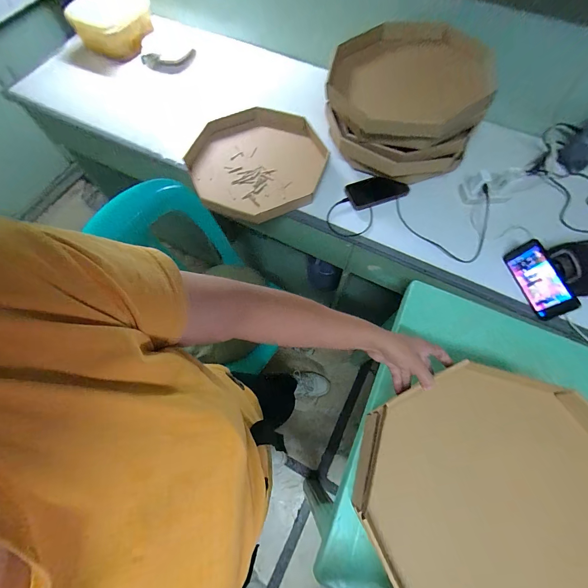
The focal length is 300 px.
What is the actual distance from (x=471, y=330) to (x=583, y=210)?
0.450 meters

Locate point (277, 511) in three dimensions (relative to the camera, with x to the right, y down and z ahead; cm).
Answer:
(-6.3, 80.4, 110.3)

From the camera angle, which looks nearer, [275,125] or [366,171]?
[366,171]

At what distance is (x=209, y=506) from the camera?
8.63 inches

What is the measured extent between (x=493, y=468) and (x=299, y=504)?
77.6 cm

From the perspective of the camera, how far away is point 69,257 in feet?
0.575

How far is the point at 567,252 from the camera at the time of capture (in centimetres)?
62.0

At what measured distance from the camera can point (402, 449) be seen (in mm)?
716

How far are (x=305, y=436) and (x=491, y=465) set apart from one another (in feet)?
2.464

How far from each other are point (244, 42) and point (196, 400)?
1.329 m

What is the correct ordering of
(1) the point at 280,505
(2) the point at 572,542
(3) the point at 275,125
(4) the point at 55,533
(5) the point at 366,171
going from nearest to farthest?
(4) the point at 55,533 → (2) the point at 572,542 → (5) the point at 366,171 → (3) the point at 275,125 → (1) the point at 280,505

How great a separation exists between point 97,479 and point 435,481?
0.725 m

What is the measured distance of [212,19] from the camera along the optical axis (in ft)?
3.350

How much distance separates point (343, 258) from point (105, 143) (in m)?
0.981

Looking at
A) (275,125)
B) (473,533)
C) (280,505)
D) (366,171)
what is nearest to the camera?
(473,533)

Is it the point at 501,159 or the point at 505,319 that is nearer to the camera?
the point at 505,319

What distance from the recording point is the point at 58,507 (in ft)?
0.496

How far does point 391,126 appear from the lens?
65.5cm

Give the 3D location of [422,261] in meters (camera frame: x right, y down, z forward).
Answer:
(0.304, -0.077, 0.708)

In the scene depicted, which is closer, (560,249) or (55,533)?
(55,533)

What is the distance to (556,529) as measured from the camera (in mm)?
510

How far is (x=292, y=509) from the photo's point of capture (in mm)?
1106

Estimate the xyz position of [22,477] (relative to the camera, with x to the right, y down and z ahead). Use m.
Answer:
(-0.128, 0.086, 0.140)
